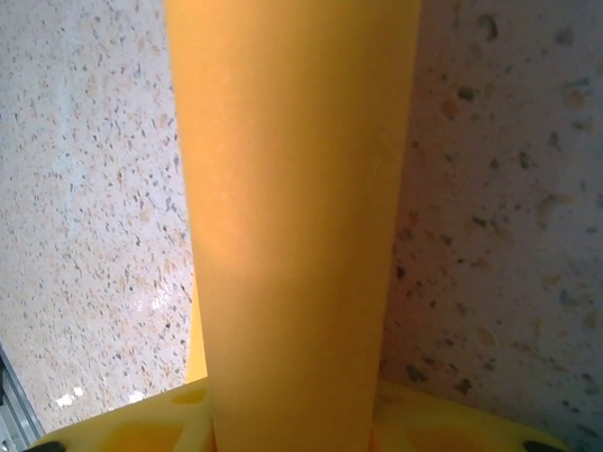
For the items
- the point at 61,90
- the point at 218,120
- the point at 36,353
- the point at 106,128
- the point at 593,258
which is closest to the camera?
the point at 218,120

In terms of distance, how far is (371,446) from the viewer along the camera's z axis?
0.067m

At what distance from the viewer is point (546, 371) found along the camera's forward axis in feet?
0.242

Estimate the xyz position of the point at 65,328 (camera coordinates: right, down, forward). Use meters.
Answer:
(-0.124, 0.054, 0.224)

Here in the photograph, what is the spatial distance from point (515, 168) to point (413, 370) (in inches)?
1.75

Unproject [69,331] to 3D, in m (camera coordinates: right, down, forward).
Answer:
(-0.120, 0.055, 0.220)

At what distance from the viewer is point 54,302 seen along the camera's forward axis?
230mm

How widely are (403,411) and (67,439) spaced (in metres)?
0.052

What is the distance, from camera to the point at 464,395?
0.275 feet

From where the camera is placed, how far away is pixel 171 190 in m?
0.140

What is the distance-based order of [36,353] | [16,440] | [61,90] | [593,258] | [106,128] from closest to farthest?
[593,258]
[106,128]
[61,90]
[36,353]
[16,440]

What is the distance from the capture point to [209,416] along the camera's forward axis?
7.0 cm

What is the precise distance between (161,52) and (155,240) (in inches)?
2.41

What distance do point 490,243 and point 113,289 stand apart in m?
0.151

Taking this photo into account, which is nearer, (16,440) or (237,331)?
(237,331)

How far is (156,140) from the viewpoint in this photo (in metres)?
0.141

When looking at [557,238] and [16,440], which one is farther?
[16,440]

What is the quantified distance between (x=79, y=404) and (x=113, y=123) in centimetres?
15.8

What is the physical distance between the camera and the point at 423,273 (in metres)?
0.086

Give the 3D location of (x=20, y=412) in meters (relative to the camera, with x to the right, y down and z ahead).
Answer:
(-0.212, 0.141, 0.318)

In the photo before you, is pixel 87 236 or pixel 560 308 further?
pixel 87 236

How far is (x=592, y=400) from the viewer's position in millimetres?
70
